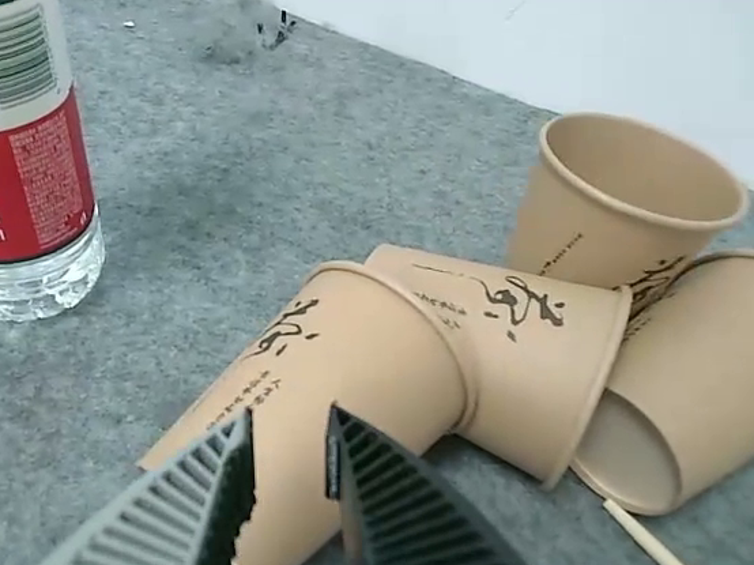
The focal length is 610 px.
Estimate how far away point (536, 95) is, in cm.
46.4
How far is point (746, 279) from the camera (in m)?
0.220
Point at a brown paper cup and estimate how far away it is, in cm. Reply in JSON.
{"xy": [531, 406], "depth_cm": 18.4}
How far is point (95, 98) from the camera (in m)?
0.328
